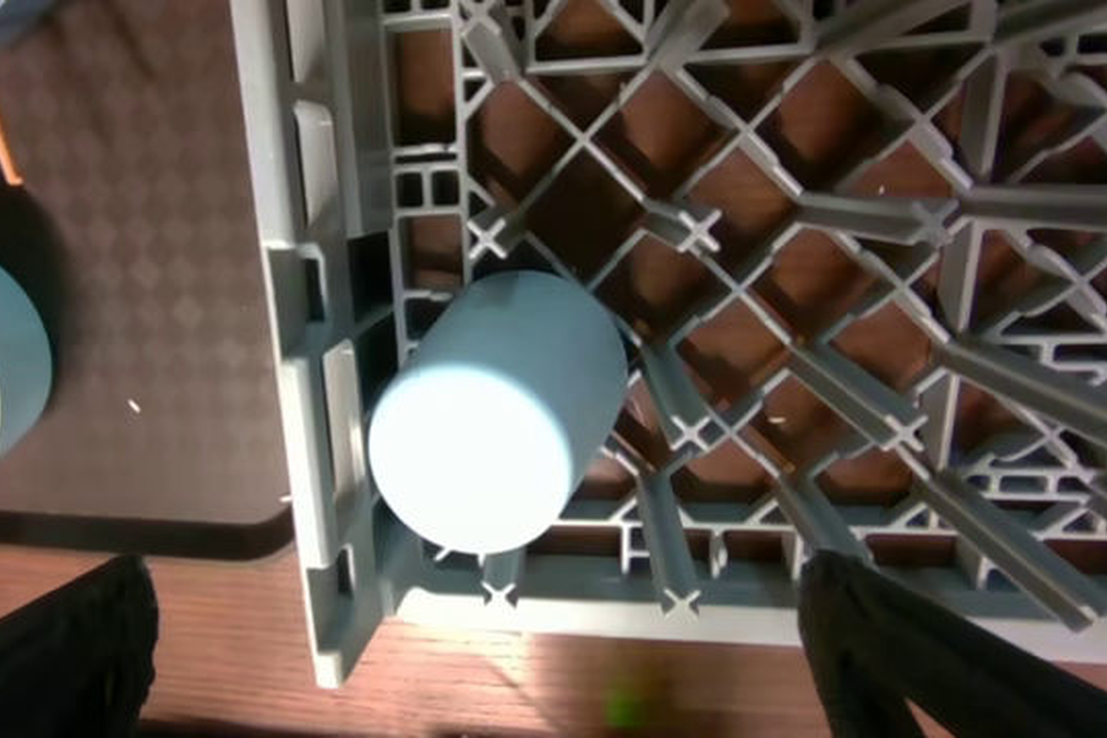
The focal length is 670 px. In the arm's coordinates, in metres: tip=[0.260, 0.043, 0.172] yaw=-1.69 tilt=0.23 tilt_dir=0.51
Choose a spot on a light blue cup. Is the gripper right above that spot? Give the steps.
Light blue cup: pixel (501, 411)
Going straight down, the gripper lands at: (506, 430)
Offset right in the image ≈ -0.002 m
Offset up in the image ≈ 0.005 m
Image right, in the arm's axes = (cos(yaw), sin(yaw)) = (cos(-1.69), sin(-1.69)) = (-0.119, -0.993)
Image up, in the arm's axes = (-sin(yaw), cos(yaw)) = (0.993, -0.119)
Move = offset right * image right + offset up * image up = -0.002 * (-0.119, -0.993) + 0.005 * (0.993, -0.119) = (0.005, 0.001) m
New position = tip + move = (0.260, 0.043) + (0.005, 0.001) = (0.265, 0.044) m
Length of the move = sqrt(0.005^2 + 0.001^2) = 0.005 m
Lined up (within 0.02 m)? 0.005 < 0.02, so yes
